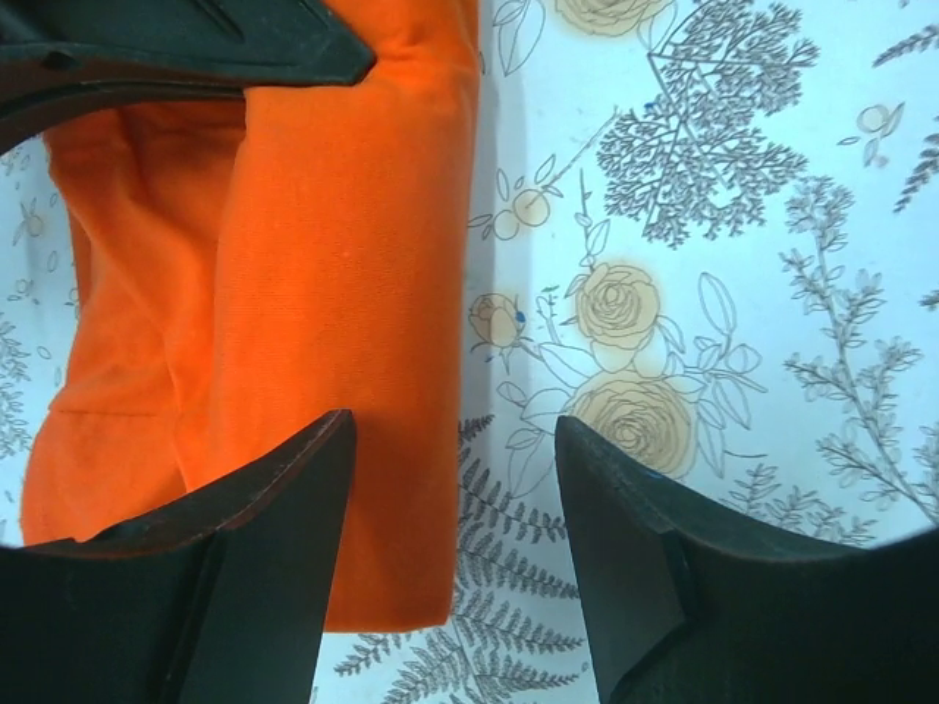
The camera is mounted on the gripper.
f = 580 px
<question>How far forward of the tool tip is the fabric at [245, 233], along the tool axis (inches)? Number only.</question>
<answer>1.9</answer>
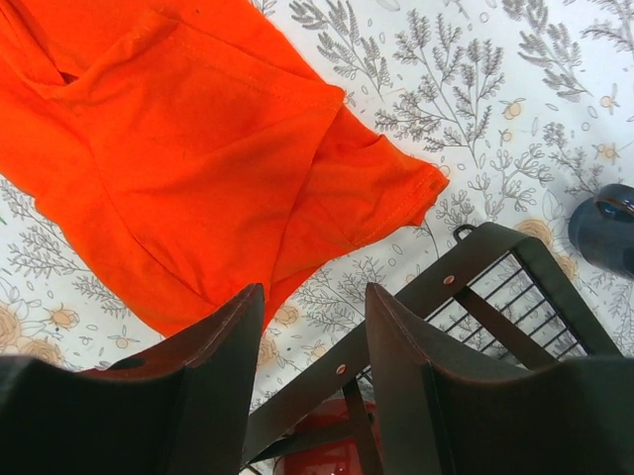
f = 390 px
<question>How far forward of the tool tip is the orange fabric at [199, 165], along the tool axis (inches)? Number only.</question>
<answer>5.1</answer>
